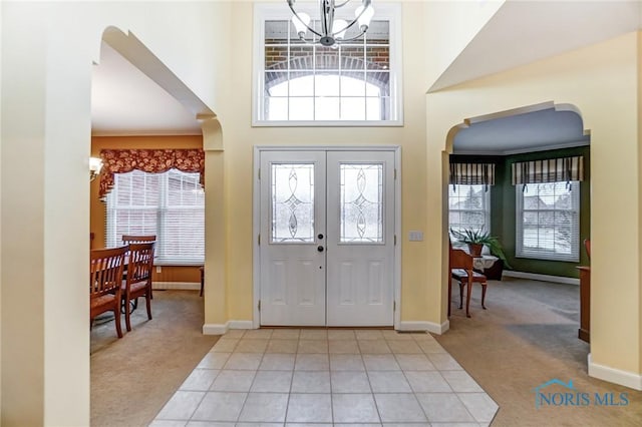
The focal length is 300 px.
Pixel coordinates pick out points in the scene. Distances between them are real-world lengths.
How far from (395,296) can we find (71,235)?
2.89 metres

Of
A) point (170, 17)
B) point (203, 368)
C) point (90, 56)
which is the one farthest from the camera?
point (203, 368)

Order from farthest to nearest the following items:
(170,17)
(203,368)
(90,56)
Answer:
1. (203,368)
2. (170,17)
3. (90,56)

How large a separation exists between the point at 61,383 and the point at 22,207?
0.72 metres

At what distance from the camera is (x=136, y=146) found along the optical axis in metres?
4.95

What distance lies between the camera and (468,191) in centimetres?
626

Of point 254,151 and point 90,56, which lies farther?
point 254,151

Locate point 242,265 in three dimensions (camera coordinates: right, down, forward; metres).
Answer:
(-0.87, 0.57, 3.34)

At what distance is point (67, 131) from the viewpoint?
1.23m

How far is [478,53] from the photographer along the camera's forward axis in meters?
2.50

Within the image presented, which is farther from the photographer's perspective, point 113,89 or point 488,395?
point 113,89

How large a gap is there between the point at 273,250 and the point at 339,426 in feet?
6.11

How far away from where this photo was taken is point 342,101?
3459 mm

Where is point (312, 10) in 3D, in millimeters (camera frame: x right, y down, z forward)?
(-95, -2259, 3385)

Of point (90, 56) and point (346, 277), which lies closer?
point (90, 56)

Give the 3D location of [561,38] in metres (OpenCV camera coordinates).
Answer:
(1.81, -1.32, 2.29)

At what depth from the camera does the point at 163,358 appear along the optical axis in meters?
2.71

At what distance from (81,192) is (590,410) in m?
3.21

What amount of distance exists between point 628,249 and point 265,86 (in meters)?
3.58

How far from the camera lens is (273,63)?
3488mm

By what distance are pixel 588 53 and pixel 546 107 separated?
45 cm

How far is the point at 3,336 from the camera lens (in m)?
1.15

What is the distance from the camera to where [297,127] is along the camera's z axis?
3336 millimetres
